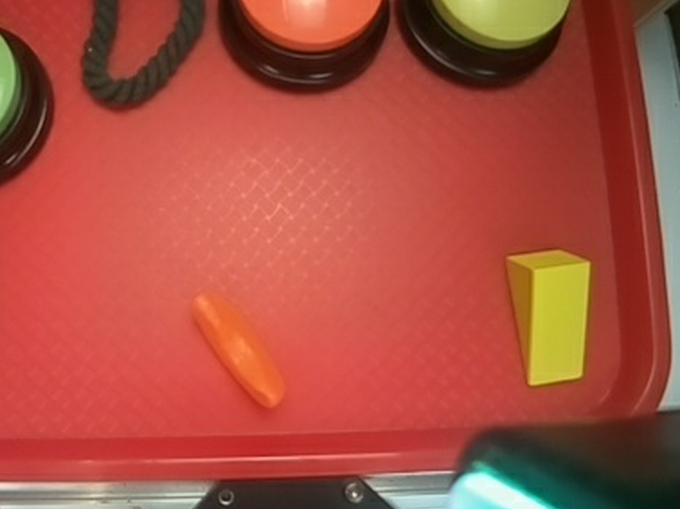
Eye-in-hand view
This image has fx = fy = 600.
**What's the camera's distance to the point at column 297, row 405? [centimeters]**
That's 28.4 centimeters.

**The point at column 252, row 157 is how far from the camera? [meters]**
About 0.300 meters from the camera.

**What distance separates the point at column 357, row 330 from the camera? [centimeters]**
29.5 centimeters, roughly.

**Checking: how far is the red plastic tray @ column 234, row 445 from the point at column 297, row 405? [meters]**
Roughly 0.036 meters.

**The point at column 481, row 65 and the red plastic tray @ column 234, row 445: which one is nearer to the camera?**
That would be the red plastic tray @ column 234, row 445.

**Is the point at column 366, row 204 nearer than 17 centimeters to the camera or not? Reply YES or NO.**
NO

